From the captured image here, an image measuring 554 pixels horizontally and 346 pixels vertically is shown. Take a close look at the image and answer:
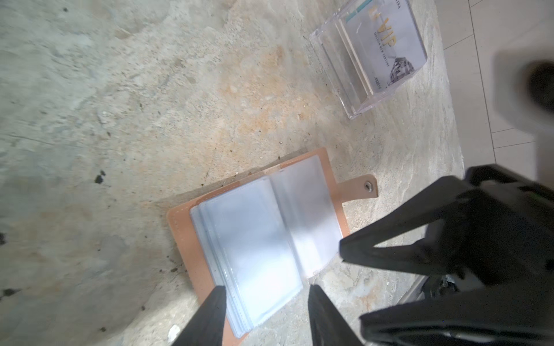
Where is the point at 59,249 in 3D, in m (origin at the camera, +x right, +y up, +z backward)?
(-0.112, -0.033, -0.104)

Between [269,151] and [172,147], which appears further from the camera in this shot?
[269,151]

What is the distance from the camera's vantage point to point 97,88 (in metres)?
0.118

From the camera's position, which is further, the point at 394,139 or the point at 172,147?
the point at 394,139

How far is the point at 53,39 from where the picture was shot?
110 millimetres

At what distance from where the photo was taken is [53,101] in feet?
0.353

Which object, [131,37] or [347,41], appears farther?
[347,41]

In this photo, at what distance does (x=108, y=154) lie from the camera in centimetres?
11.8

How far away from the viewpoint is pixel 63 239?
0.105m

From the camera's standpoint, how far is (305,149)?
8.11 inches

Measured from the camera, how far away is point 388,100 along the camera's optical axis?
12.37 inches

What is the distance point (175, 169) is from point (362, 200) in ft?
0.733

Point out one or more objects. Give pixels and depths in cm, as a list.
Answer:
- credit cards (387,45): 22.3 cm

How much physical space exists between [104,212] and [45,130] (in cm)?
5.0

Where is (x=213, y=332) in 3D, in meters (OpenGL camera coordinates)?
(-0.020, -0.052, -0.073)

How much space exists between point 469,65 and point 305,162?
65.2 centimetres

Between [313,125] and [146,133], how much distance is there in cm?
16.2

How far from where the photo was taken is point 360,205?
0.819ft
